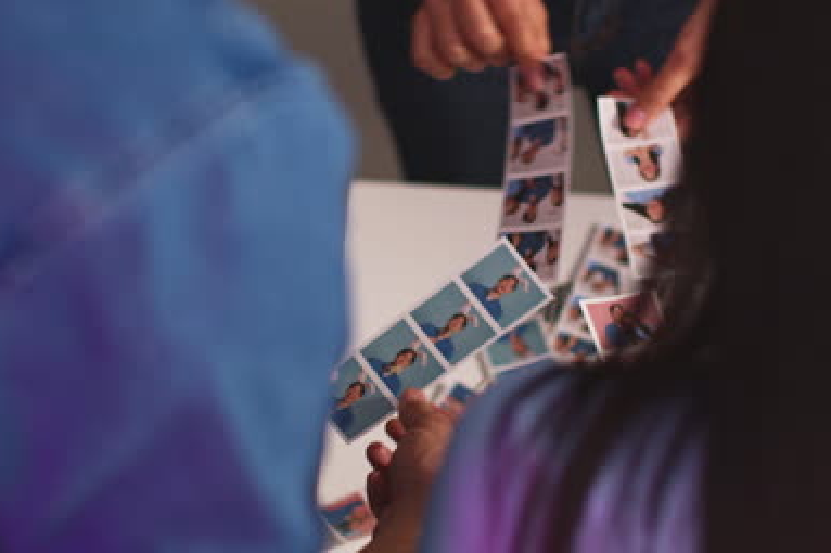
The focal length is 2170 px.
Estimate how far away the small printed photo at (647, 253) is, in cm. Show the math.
Opposite edges: (642, 231), (642, 277)
Physical size ~ 3.5 cm
Apparent size = 277 - 231 = 46 px
Distance from the camera = focal length * physical size / apparent size = 2170 * 3.5 / 46 = 165.1 cm
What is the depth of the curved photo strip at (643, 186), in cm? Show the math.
Opposite edges: (612, 96), (642, 276)
Physical size ~ 14.2 cm
Apparent size = sqrt((642 - 612)**2 + (276 - 96)**2) = 182 px
Distance from the camera = focal length * physical size / apparent size = 2170 * 14.2 / 182 = 169.3 cm
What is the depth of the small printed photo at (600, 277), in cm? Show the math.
Opposite edges: (574, 283), (621, 283)
Physical size ~ 4.0 cm
Apparent size = 621 - 574 = 47 px
Distance from the camera = focal length * physical size / apparent size = 2170 * 4.0 / 47 = 184.7 cm
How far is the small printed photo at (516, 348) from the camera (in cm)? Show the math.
Opposite edges: (484, 358), (547, 335)
Physical size ~ 5.6 cm
Apparent size = sqrt((547 - 484)**2 + (358 - 335)**2) = 67 px
Distance from the camera = focal length * physical size / apparent size = 2170 * 5.6 / 67 = 181.4 cm
